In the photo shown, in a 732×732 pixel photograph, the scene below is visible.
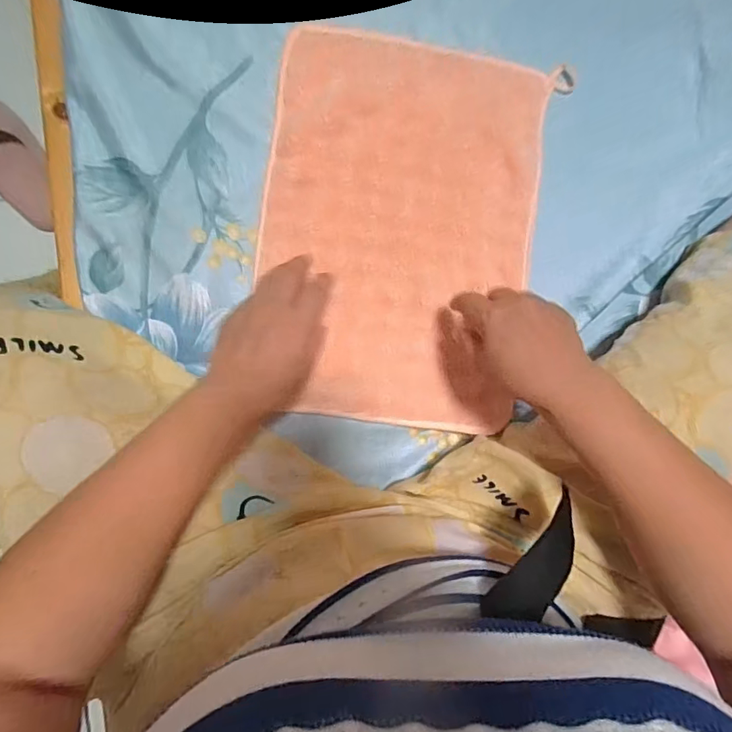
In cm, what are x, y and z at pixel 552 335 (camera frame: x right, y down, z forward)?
(14.0, -2.3, 36.1)

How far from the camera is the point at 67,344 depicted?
0.404m

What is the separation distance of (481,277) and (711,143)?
0.954 ft

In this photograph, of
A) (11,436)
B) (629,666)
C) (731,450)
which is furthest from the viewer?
(731,450)

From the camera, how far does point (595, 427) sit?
0.325m

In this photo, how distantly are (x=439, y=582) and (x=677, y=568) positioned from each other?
14.7 cm

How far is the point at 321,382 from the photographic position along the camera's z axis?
1.569ft

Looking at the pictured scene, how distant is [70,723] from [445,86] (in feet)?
1.888

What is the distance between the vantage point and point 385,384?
49.5 cm

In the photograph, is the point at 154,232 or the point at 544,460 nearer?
the point at 544,460

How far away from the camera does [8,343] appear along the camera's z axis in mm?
375

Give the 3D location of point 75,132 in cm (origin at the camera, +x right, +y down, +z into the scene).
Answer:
(-28.7, -23.0, 47.2)

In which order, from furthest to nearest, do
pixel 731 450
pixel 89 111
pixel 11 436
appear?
pixel 89 111, pixel 731 450, pixel 11 436

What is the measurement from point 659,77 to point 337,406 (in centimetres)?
49.4

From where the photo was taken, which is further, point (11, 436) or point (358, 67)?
point (358, 67)

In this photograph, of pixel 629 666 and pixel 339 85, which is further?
pixel 339 85

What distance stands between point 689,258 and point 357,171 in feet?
1.161

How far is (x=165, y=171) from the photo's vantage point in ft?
1.570

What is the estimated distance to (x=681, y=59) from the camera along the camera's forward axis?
20.22 inches

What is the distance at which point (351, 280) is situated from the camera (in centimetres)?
48.8

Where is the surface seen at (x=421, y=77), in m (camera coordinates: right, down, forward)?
(0.056, -0.291, 0.483)

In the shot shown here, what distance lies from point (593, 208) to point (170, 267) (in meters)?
0.456

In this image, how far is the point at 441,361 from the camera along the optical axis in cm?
49.7
